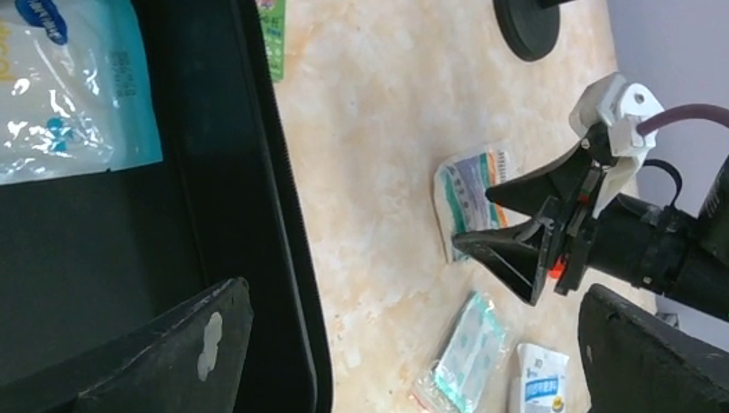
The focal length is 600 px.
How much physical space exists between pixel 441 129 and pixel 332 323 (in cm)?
18.9

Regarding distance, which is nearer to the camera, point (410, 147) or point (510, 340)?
point (410, 147)

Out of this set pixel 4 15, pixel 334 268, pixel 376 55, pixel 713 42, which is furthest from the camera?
pixel 713 42

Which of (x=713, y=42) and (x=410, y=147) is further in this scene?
(x=713, y=42)

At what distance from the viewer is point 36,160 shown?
262 mm

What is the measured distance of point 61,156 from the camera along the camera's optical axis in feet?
0.884

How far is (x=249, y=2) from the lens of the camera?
26.1 centimetres

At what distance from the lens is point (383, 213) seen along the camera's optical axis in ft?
1.442

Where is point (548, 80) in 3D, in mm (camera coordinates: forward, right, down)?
(630, 198, -135)

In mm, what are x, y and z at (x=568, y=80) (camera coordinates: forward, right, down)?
(663, 231, -142)

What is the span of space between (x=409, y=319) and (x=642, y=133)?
216 mm

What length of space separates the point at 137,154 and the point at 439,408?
0.309m

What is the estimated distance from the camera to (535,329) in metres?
0.586

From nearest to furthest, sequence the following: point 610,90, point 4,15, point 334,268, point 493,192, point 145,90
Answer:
point 4,15, point 145,90, point 610,90, point 334,268, point 493,192

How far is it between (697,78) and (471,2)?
0.411 m

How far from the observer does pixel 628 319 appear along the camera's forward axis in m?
0.111

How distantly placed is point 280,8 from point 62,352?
21.9 centimetres

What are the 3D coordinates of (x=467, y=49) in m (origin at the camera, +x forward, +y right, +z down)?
(0.525, 0.091, -0.139)

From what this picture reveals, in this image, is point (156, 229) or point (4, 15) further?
point (156, 229)

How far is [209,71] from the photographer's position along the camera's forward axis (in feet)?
0.919

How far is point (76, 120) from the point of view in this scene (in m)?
0.271

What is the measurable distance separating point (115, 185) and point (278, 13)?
0.455 ft

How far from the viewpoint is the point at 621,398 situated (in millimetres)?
112
